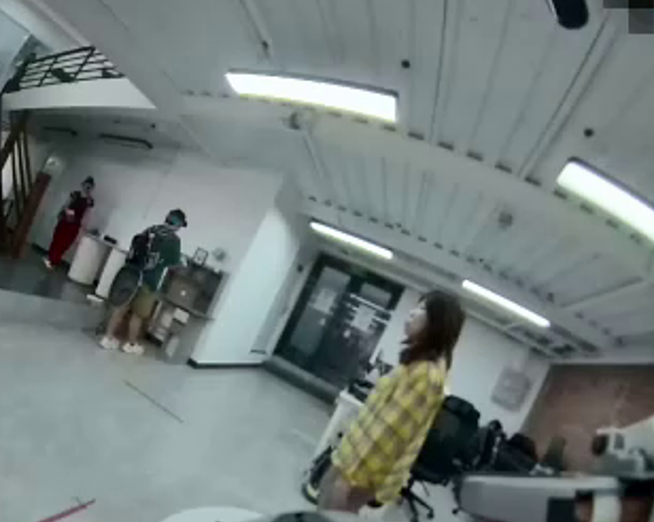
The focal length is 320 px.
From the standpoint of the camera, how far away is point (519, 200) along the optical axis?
2542 mm

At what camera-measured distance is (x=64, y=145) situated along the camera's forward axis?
5293 millimetres

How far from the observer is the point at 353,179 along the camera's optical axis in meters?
3.926

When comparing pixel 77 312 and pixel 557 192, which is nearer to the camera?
pixel 557 192

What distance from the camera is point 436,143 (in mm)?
2692

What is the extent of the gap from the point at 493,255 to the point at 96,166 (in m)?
6.306

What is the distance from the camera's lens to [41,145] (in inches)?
190.76

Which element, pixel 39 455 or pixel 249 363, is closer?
pixel 39 455

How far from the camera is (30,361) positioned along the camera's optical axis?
1.750 m

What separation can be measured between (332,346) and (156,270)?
10.224 feet

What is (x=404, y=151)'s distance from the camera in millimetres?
2836

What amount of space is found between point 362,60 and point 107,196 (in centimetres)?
453.0

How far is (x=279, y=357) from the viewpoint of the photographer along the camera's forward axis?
5.239m

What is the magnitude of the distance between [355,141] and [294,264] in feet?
9.205

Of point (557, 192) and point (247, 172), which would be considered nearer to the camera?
point (557, 192)

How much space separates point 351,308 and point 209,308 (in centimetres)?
238.9

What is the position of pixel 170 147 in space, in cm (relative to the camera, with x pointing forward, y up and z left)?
(480.2, 189.5, 237.4)

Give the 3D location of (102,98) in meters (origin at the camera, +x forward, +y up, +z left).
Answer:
(3.722, 2.374, 2.865)

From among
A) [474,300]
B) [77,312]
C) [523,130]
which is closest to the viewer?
[523,130]

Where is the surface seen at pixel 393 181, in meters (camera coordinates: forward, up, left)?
(3.564, 0.868, -0.716)

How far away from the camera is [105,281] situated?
12.751ft

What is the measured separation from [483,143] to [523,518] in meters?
2.725

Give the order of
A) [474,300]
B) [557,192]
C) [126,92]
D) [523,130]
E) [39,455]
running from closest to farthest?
1. [39,455]
2. [523,130]
3. [557,192]
4. [126,92]
5. [474,300]
